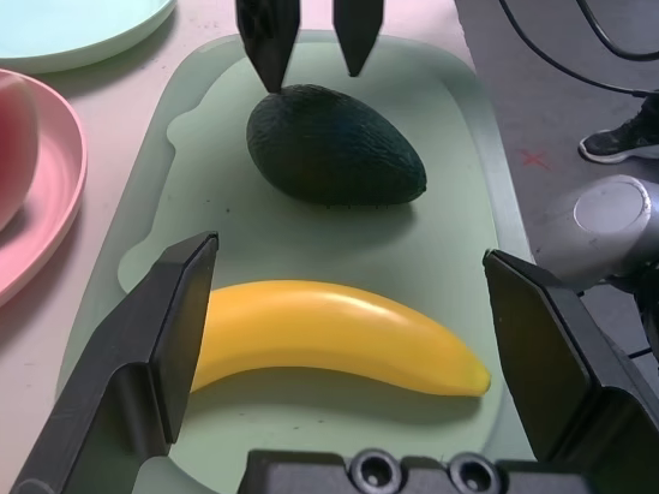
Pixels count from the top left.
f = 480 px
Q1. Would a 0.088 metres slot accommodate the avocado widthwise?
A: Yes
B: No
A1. A: Yes

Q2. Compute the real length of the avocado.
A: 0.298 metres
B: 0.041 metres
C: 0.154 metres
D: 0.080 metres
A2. D: 0.080 metres

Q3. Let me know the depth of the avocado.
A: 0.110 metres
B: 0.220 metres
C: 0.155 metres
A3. B: 0.220 metres

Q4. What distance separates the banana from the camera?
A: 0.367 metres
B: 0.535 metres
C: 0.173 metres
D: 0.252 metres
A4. C: 0.173 metres

